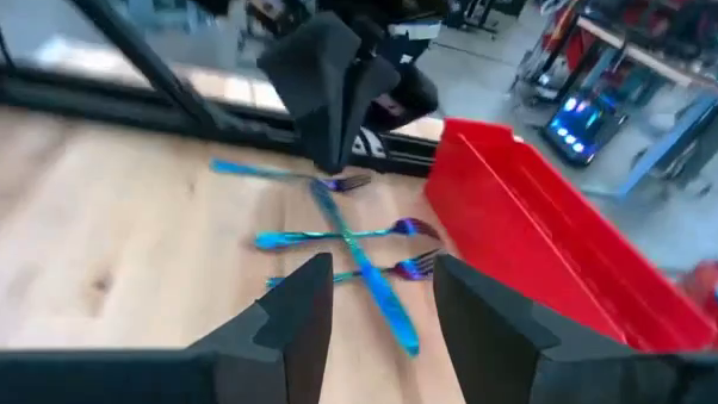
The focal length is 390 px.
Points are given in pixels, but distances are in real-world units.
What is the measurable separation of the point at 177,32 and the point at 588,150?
303.1 centimetres

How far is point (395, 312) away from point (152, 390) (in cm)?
30.0

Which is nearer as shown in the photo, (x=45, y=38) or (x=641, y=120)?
(x=45, y=38)

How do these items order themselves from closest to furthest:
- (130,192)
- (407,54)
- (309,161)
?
(407,54), (130,192), (309,161)

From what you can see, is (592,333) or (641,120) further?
(641,120)

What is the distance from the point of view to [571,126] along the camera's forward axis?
10.542ft

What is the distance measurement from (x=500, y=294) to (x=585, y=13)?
3.851 metres

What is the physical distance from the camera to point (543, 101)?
3.981 metres

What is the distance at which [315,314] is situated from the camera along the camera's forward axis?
0.076 metres

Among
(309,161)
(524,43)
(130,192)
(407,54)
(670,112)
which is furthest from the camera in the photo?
(524,43)

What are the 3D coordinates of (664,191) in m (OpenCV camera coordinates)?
(2.628, -0.092, 3.354)

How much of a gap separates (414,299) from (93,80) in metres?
0.429

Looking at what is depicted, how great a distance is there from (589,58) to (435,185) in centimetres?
360.9

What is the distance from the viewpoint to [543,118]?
146.41 inches

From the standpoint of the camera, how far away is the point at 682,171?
305.3cm

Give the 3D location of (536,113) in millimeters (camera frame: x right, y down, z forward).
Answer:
(1708, -853, 3765)

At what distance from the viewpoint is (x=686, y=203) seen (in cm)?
330.0

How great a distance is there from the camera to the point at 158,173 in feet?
1.262

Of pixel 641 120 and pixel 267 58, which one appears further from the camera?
pixel 641 120

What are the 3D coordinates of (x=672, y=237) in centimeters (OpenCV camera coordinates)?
(222.9, 25.5, 277.9)

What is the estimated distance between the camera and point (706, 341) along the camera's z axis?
291 mm

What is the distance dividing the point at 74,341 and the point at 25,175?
180 millimetres

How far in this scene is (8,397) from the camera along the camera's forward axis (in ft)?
0.108
